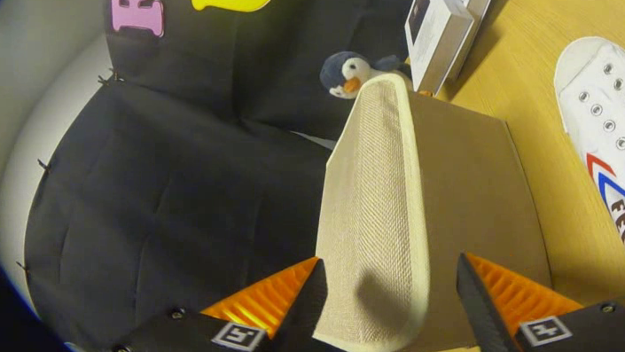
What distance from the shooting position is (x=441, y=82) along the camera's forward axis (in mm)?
408

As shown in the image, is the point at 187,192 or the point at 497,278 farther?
the point at 187,192

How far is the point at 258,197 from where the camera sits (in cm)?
106.9

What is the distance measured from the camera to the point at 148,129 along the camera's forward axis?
107.5 cm

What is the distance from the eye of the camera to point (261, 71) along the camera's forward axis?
100.2 cm

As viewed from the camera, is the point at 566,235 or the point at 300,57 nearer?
the point at 566,235

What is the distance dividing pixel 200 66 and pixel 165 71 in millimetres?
211

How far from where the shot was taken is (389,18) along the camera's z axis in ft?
2.312

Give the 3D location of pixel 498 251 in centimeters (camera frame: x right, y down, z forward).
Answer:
(13.3, 7.0, 17.9)

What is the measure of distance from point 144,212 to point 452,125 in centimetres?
102.8

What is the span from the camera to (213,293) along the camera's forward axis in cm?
85.2

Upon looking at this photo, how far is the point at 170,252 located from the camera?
0.879 metres

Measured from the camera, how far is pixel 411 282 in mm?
141

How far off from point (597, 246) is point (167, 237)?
1.073 m

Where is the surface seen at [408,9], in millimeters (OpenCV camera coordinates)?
(243, -542, 664)

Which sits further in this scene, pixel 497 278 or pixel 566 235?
pixel 566 235

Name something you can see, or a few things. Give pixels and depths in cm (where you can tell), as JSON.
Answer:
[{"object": "small penguin toy", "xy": [352, 74], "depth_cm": 52.4}, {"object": "storage box", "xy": [427, 206]}, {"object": "cream woven lid", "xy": [374, 206]}, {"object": "wooden tabletop", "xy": [596, 8], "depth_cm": 13.3}]

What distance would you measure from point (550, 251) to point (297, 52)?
93.4cm
